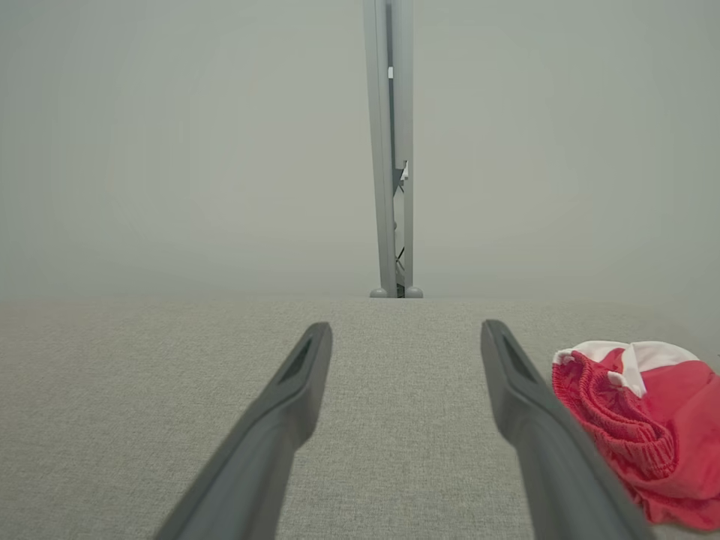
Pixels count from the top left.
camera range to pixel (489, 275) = 76.5 cm
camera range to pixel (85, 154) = 76.7 cm
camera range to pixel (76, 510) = 24.4 cm
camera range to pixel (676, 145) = 60.4 cm
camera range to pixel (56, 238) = 85.1 cm
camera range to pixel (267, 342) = 40.7 cm
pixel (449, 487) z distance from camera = 22.9 cm
